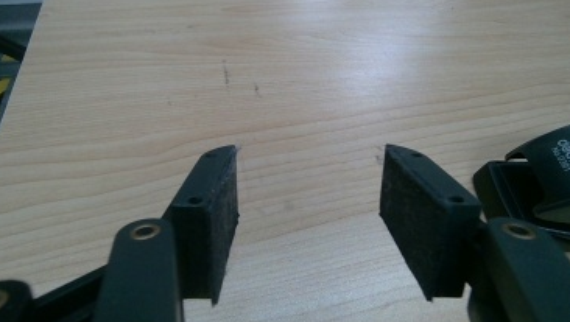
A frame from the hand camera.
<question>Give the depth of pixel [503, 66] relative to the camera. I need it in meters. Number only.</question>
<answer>0.298</answer>
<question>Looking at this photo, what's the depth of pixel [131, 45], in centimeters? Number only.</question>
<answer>27.1</answer>
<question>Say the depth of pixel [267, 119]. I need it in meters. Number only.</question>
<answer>0.233</answer>
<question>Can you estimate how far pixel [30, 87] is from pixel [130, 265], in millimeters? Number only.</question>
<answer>244</answer>
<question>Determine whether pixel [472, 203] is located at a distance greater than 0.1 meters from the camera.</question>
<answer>No.</answer>
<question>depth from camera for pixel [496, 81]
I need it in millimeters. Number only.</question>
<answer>282</answer>
